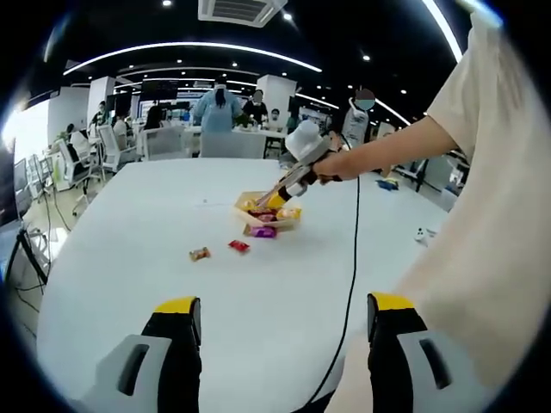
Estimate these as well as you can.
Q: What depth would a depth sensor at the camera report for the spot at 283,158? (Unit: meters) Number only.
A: 1.044
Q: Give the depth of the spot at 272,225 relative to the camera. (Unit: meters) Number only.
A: 0.485
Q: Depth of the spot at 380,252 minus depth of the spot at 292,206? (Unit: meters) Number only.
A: -0.121
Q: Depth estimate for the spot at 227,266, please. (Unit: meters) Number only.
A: 0.355
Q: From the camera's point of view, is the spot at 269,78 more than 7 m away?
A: No
